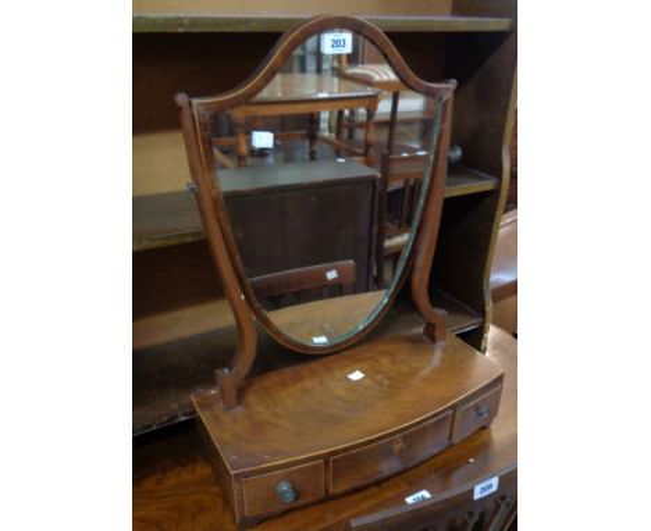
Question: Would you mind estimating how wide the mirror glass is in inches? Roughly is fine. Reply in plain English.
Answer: 11 inches wide.

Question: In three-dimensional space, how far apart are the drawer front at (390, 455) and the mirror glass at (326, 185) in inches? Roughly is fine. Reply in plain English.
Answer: I get 15 inches.

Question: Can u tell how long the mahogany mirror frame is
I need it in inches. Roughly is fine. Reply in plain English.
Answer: I make the mahogany mirror frame about 20 inches.

